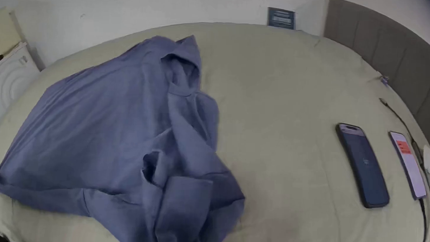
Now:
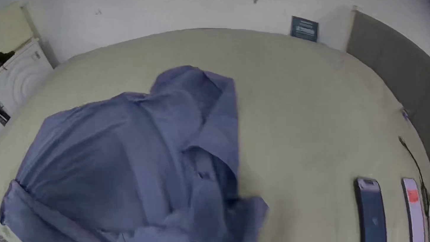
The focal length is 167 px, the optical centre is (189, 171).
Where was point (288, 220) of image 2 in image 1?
[267, 157]
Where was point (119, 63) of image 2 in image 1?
[102, 56]
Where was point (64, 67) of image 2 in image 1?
[50, 68]
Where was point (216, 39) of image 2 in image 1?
[192, 30]
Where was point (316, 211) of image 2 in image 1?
[297, 149]
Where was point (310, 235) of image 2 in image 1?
[295, 171]
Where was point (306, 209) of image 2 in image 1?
[285, 147]
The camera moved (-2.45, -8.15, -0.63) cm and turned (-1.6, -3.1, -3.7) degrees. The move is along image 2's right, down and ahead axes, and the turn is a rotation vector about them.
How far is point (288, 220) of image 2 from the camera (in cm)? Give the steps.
Same point in image 1: (267, 157)
Lens distortion: too large to triangulate
Depth by eye ≈ 19.4 cm
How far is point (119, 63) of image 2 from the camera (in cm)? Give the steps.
Same point in image 1: (102, 56)
Lens distortion: too large to triangulate
Depth by eye ≈ 53.6 cm
